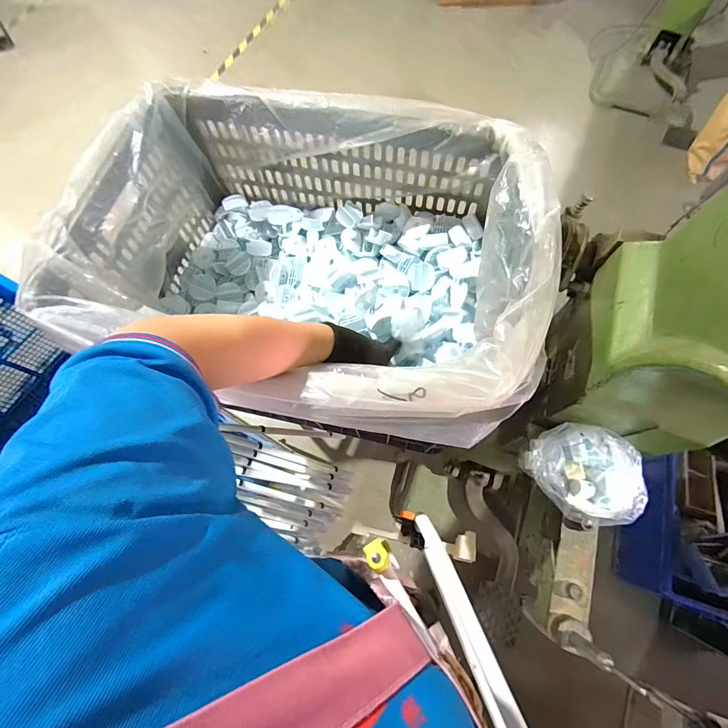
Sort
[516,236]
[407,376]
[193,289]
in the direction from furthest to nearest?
[193,289], [516,236], [407,376]

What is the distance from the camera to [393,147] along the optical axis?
1.868 feet

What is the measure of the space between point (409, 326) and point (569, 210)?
0.993 ft

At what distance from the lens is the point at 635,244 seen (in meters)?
0.432

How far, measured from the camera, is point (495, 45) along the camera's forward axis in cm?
213.0

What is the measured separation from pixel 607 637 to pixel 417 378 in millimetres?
1581

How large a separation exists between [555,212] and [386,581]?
1.489 feet

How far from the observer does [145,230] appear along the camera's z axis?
61.6cm

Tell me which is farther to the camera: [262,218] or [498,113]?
[498,113]

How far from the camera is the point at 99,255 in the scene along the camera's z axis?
1.732 ft

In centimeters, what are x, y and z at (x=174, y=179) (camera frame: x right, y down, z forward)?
(-33.5, -32.7, 64.8)

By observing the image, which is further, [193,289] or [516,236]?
[193,289]

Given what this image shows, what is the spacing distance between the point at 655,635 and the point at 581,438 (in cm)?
125.0

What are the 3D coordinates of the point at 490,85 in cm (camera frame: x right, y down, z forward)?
(70.1, -154.4, 199.2)

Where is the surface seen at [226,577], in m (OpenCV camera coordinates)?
(-0.069, 0.108, 0.187)

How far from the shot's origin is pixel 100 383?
23.1 cm

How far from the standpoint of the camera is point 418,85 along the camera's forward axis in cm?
191.8

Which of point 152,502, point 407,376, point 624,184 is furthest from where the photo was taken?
point 624,184

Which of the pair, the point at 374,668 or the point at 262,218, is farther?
the point at 262,218

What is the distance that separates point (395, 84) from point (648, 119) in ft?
4.764

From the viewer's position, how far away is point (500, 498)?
3.890 feet

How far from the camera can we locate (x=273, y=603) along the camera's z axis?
195 mm

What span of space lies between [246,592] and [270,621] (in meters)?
0.018
